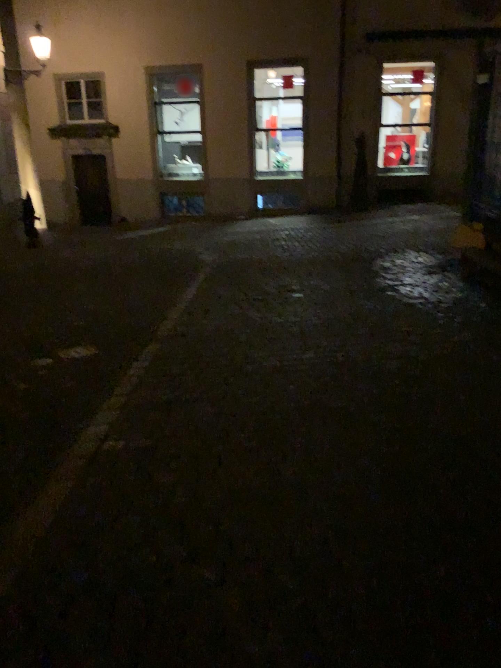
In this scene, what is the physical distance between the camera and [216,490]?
8.57 feet

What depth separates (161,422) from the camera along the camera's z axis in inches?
134

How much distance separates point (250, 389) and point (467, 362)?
1569mm

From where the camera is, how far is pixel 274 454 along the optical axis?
2912 millimetres

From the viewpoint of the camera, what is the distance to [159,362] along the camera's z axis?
4.51 meters

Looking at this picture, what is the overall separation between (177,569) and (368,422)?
1498 mm

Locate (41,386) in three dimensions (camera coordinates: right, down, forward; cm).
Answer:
(-152, 44, 406)

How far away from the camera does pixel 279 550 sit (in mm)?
2158

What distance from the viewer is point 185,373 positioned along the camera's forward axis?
4238 millimetres

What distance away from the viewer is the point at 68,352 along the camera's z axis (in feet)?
15.7

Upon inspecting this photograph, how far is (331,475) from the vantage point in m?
2.66

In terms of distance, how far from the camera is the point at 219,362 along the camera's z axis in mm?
4402

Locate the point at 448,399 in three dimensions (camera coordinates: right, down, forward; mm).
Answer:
(1224, 445, 3408)

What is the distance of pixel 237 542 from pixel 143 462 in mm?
889

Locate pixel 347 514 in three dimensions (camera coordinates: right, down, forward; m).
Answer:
(0.41, 0.80, 2.36)
